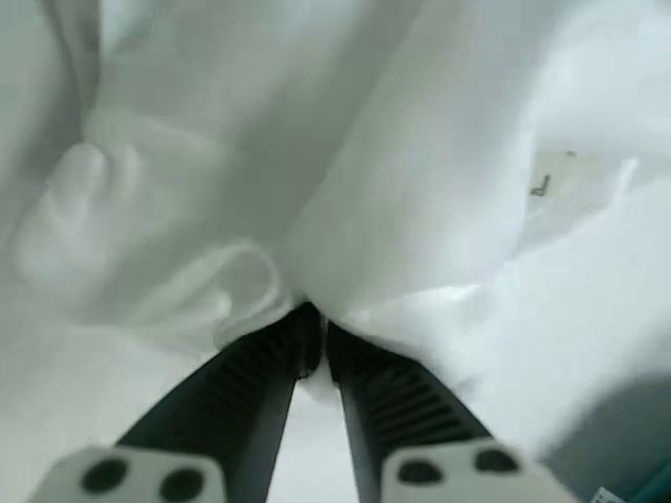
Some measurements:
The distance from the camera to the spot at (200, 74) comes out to 12 cm.
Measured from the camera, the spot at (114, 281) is 13 cm away.
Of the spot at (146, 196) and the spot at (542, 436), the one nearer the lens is the spot at (146, 196).
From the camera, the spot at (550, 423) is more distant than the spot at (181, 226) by 5 cm.
